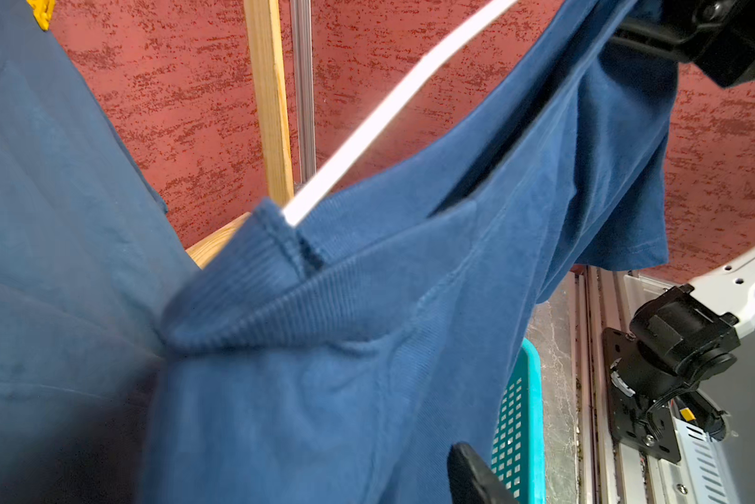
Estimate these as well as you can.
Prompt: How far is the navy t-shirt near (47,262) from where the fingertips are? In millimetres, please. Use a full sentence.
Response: The distance separating the navy t-shirt near (47,262) from the fingertips is 231 millimetres.

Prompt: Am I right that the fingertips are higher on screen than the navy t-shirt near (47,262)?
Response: No.

